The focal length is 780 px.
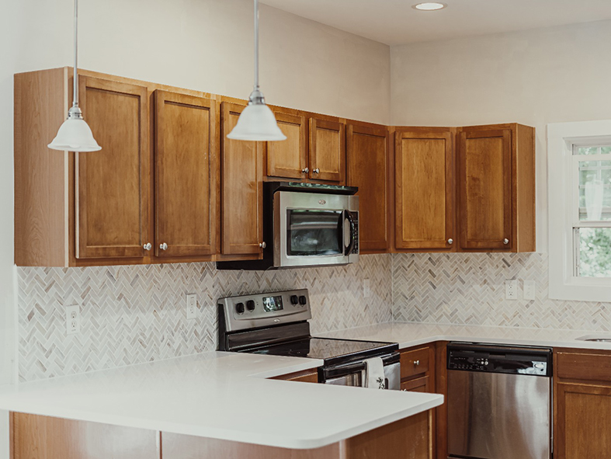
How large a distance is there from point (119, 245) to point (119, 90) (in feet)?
2.00

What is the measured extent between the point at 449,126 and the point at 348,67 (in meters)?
0.82

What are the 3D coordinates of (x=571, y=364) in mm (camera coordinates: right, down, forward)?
(1464, 743, 4285)

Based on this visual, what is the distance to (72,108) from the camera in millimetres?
2529

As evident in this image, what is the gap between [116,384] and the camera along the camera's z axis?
3031mm

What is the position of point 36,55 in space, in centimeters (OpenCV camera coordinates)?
(-108, -70, 312)

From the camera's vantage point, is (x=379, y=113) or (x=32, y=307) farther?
(x=379, y=113)

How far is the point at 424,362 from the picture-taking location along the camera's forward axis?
457cm

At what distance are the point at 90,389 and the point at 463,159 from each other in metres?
2.85

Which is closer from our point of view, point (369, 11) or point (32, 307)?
point (32, 307)

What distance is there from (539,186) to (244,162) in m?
2.18

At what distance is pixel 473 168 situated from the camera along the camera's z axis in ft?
15.9

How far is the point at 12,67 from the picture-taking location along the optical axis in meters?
3.04

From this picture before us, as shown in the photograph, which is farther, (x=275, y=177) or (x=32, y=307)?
(x=275, y=177)

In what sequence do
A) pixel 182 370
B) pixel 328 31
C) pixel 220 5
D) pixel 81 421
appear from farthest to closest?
pixel 328 31
pixel 220 5
pixel 182 370
pixel 81 421

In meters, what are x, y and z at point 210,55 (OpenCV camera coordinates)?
(-0.49, -0.89, 3.98)

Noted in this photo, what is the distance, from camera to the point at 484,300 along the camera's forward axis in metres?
5.16

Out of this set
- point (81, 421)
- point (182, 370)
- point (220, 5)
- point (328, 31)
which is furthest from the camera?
point (328, 31)

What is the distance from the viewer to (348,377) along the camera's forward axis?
385 centimetres

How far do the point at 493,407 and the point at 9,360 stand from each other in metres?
2.72

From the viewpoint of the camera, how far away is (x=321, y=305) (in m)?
4.75

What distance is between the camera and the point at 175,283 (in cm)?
379

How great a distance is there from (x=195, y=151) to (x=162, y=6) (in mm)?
792
